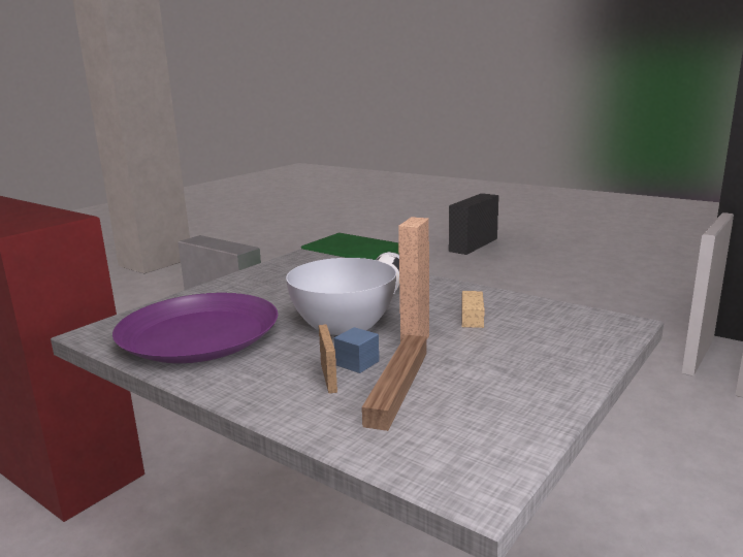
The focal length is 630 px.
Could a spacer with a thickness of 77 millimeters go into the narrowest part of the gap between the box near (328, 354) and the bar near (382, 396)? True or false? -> False.
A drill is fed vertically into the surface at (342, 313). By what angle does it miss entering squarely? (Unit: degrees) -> 72
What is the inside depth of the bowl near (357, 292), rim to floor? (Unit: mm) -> 75
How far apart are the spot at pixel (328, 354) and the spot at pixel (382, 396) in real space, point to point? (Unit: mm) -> 86
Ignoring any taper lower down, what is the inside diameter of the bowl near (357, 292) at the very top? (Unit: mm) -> 160
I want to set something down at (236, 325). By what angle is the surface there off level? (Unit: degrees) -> 0
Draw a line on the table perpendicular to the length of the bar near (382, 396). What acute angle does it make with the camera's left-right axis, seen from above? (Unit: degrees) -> 18
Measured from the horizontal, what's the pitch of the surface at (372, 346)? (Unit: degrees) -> 90
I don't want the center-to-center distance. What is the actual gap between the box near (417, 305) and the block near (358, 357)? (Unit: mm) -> 49
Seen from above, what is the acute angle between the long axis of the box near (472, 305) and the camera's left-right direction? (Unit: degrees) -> 83
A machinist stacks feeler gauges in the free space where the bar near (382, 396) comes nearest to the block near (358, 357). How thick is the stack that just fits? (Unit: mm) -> 26
